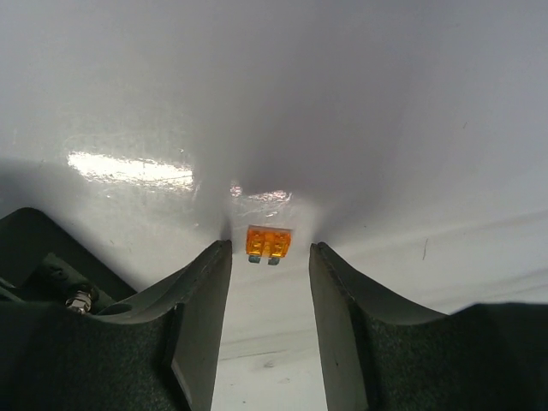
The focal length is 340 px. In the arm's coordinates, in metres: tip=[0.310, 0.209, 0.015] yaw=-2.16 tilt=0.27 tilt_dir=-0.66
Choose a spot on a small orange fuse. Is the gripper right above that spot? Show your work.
Small orange fuse: pixel (267, 241)
Going straight down, the gripper lands at: (263, 246)
Gap right in the image ≈ 0.002 m
Gap up in the image ≈ 0.002 m
Image right, in the arm's axes = (cos(yaw), sin(yaw)) = (cos(-2.16), sin(-2.16)) = (-0.556, -0.831)
Image up, in the arm's axes = (-sin(yaw), cos(yaw)) = (0.831, -0.556)
Move = gap right × image right + gap up × image up = 0.002 × (-0.556, -0.831) + 0.002 × (0.831, -0.556) = (0.001, -0.003) m
Goal = tip + move = (0.310, 0.209) + (0.001, -0.003) = (0.311, 0.206) m
Length of the move = √(0.001² + (-0.003)²) = 0.003 m
Lined up (within 0.02 m)? 0.003 < 0.02, so yes
